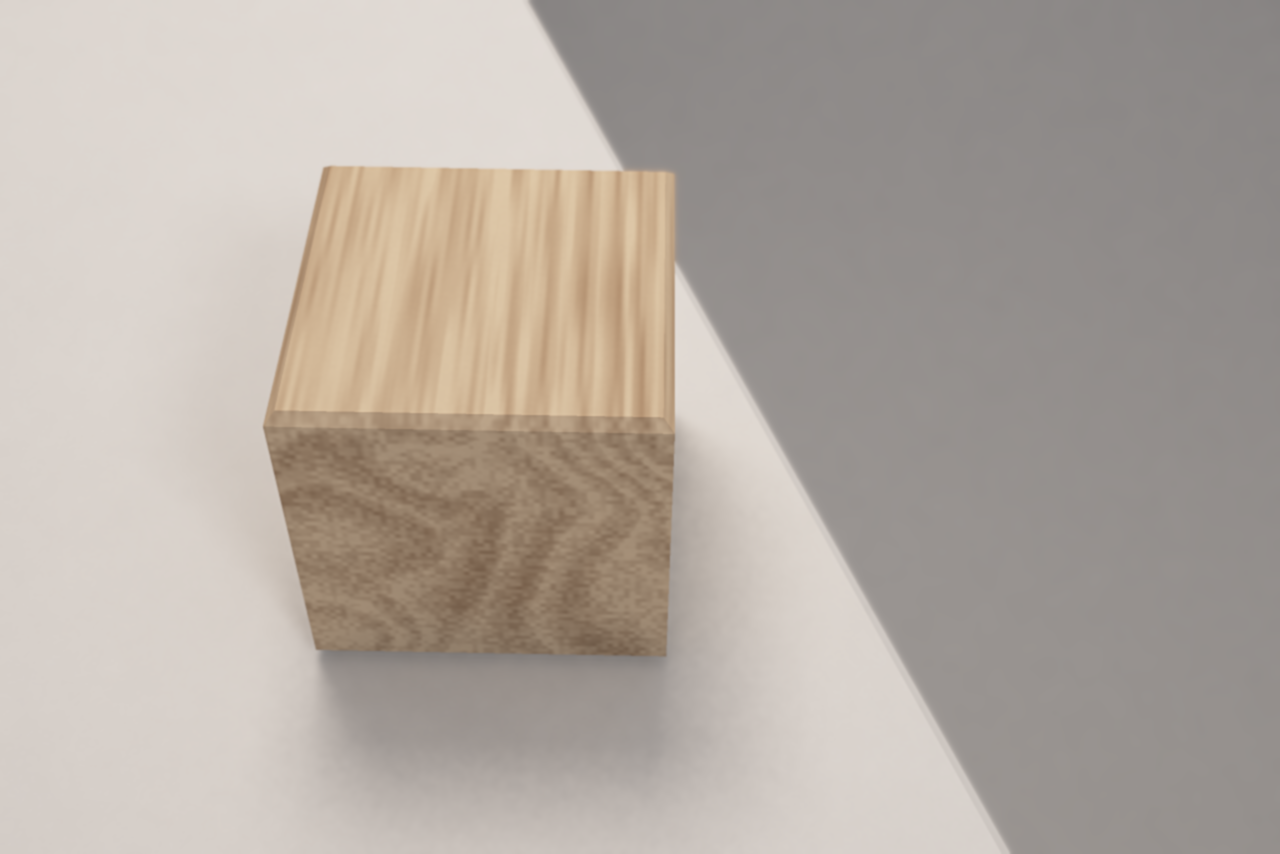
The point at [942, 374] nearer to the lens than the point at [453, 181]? no
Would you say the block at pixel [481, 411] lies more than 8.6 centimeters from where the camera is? yes
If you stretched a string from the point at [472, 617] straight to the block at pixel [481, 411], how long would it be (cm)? 4
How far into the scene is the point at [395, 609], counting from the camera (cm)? 22
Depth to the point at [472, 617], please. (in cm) 22
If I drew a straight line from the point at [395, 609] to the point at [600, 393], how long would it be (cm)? 5
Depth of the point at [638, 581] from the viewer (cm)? 21
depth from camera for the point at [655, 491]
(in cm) 20
